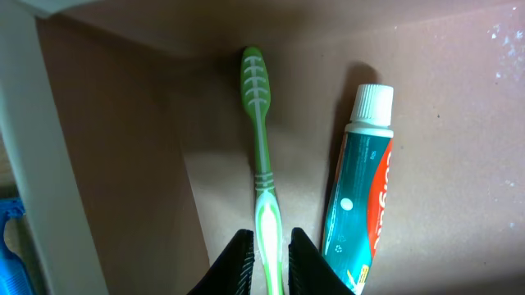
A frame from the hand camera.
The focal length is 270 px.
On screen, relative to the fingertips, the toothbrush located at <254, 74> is higher.
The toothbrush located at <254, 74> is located 66 mm from the end effector's fingertips.
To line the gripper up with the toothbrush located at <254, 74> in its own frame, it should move 3 mm to the left and 51 mm up.
